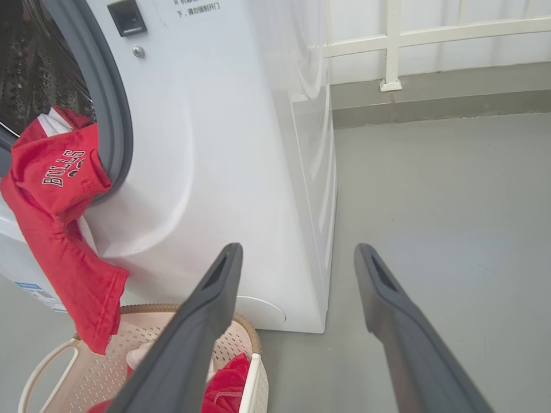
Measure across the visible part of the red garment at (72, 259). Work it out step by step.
Physical size ~ 30.1 cm
Endpoints: (40, 123), (95, 352)
Size in pixels = sqrt((95 - 40)**2 + (352 - 123)**2) = 236 px
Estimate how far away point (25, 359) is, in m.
0.523
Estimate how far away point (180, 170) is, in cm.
26.8
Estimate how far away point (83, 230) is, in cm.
34.0
